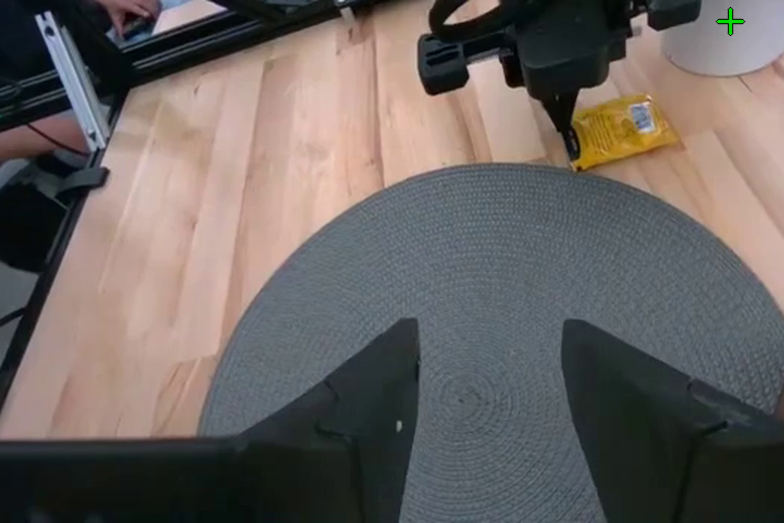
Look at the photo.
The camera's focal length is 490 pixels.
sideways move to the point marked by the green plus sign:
185 millimetres to the right
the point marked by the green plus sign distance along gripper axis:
274 millimetres
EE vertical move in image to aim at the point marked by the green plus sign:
Up
